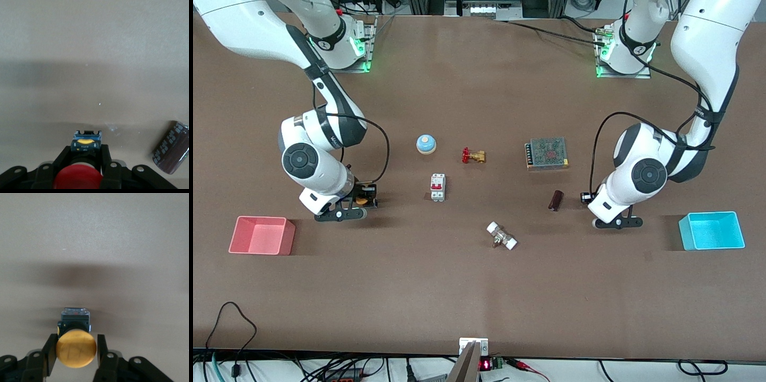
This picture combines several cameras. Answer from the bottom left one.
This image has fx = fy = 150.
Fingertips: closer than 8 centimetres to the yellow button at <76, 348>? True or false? True.
